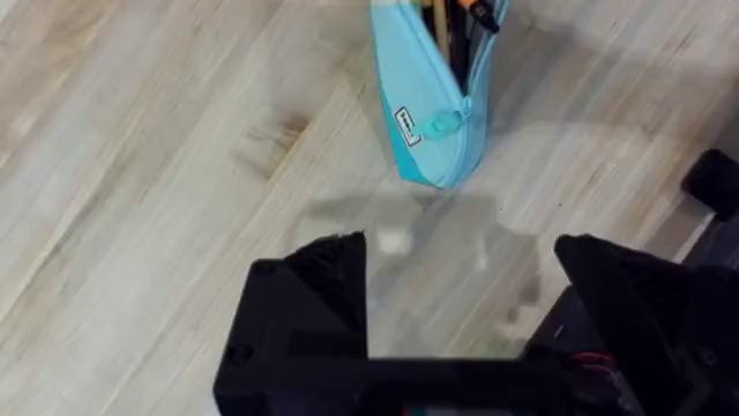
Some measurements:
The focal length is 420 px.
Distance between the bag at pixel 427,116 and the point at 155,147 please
approximately 26.9 cm
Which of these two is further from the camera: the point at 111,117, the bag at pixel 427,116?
the point at 111,117
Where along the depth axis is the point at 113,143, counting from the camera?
approximately 41.6 cm
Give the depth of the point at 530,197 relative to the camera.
approximately 39.5 cm
